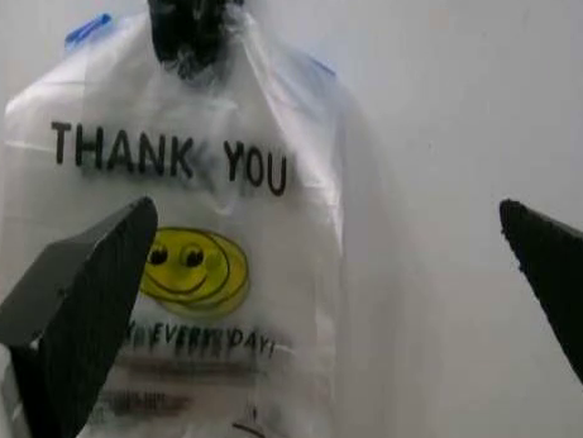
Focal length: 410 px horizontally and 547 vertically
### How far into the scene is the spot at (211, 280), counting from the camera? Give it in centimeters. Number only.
42.0

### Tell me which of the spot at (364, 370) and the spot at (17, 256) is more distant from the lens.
spot at (364, 370)

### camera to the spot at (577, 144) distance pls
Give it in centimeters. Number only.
41.3

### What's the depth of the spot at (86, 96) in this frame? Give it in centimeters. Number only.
38.4

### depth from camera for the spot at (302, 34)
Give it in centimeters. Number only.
42.0

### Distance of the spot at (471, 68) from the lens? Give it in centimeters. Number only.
41.1

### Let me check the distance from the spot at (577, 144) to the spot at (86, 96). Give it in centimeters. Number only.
48.4

